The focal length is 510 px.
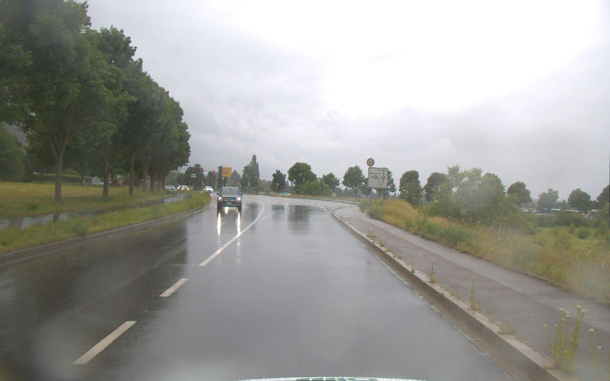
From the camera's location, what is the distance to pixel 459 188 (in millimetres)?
29093

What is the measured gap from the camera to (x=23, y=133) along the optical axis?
29.3 meters

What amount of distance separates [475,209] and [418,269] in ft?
60.1

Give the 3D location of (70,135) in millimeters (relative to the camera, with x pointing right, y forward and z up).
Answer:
(-15932, 34161, 3307)

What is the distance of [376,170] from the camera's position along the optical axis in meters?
39.2

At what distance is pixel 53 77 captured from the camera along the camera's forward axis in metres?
20.5

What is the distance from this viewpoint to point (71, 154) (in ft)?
114

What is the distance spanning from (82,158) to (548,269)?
32545 mm

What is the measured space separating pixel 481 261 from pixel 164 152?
52.1 m

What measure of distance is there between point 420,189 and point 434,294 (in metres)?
31.7

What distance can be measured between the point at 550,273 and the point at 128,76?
32.6m

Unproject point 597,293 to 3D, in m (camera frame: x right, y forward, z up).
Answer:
(3.95, 7.04, -1.38)

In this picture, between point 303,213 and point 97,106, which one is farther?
point 303,213

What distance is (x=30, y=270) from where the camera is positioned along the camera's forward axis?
11.5 meters

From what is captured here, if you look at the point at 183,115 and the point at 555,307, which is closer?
the point at 555,307

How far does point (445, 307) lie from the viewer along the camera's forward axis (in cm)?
705

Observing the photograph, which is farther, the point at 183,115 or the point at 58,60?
the point at 183,115

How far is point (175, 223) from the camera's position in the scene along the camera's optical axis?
2677 centimetres

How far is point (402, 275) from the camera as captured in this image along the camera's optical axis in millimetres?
9725

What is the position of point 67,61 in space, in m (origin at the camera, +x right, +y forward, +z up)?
(-8.75, 18.48, 4.33)

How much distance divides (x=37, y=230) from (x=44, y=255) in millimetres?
3690

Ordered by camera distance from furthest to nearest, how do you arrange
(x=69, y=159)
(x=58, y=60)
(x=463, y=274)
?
(x=69, y=159) → (x=58, y=60) → (x=463, y=274)

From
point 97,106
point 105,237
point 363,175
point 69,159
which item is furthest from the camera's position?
point 363,175
